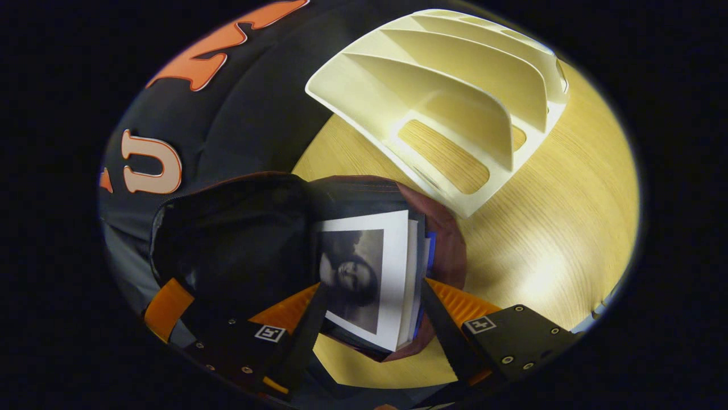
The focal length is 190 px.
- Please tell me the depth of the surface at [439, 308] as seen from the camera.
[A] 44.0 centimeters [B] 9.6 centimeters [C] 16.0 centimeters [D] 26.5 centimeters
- B
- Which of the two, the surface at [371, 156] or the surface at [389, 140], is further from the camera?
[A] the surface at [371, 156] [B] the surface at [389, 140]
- A
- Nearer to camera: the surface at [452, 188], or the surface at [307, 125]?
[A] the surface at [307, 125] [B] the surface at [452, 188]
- B
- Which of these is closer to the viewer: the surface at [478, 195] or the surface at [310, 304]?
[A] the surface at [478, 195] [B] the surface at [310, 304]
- B
